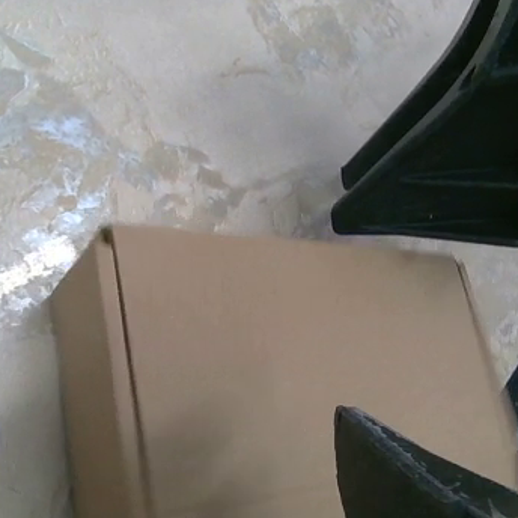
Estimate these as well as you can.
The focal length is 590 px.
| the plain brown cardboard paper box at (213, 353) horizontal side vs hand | right |
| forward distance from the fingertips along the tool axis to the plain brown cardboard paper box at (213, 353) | 4 centimetres |
